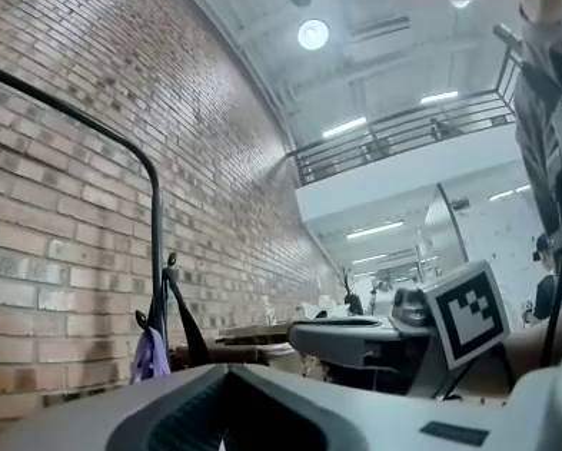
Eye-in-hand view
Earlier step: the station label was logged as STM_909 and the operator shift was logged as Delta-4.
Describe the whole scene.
The view looks up inside a tall indoor space with a brick wall on the left and a white ceiling with bright lights. A railed upper level runs across the back, and a black metal frame stands near the wall with a purple item hanging low beside it. Grey equipment with a patterned square panel is in the middle, and part of a person is visible at the right edge.
which of the spot at (x=96, y=244) and the spot at pixel (x=149, y=352) does the camera see from farther away
The spot at (x=96, y=244)
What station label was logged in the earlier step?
STM_909
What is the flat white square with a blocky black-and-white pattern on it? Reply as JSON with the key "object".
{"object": "fiducial marker"}
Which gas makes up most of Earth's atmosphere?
Nitrogen
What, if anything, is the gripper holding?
Nothing visible
